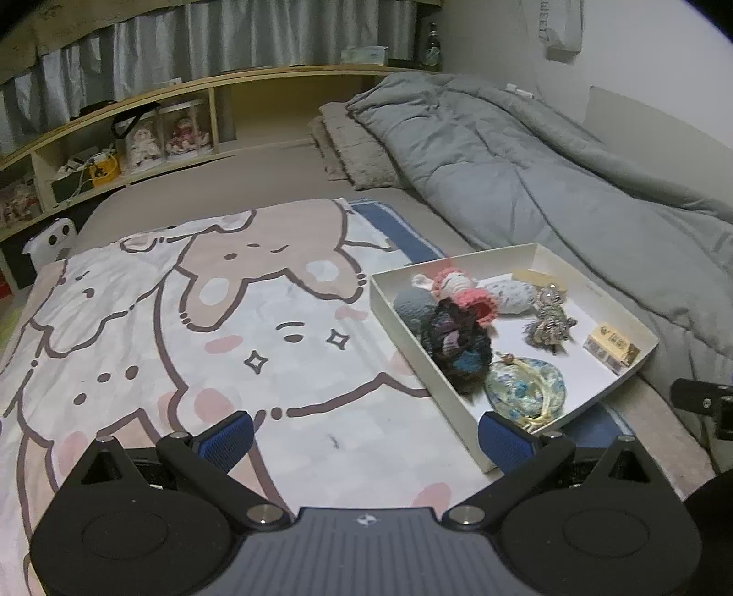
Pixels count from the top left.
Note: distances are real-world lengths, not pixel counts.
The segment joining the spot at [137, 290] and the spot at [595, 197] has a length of 79.9 cm.
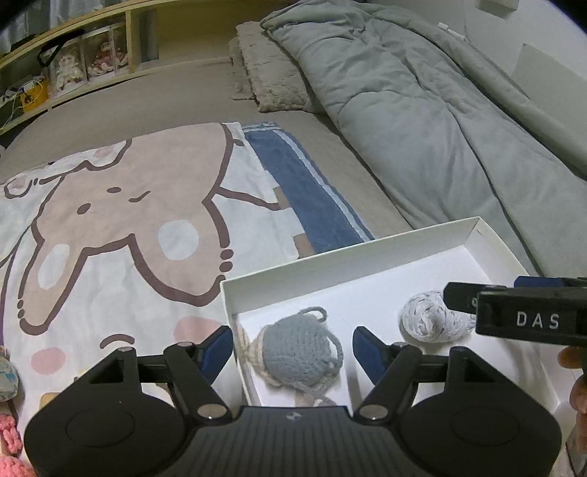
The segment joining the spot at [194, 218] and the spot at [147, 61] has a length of 103.7 cm.
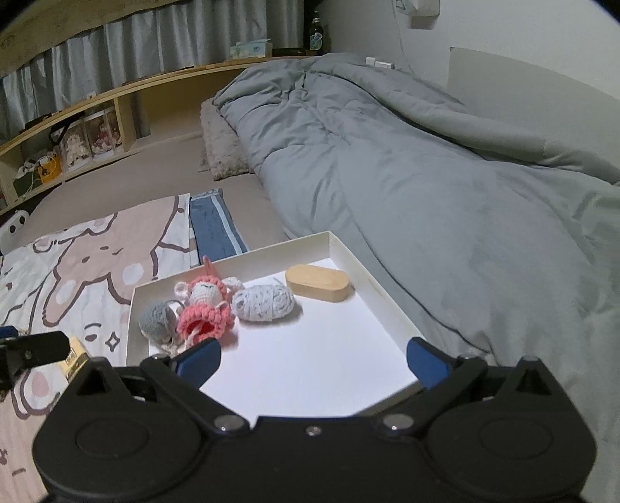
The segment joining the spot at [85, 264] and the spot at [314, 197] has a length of 49.2 cm.
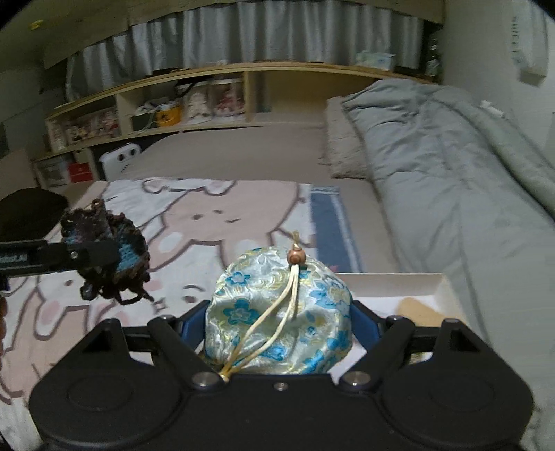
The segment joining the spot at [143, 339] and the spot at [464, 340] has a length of 11.5 cm.
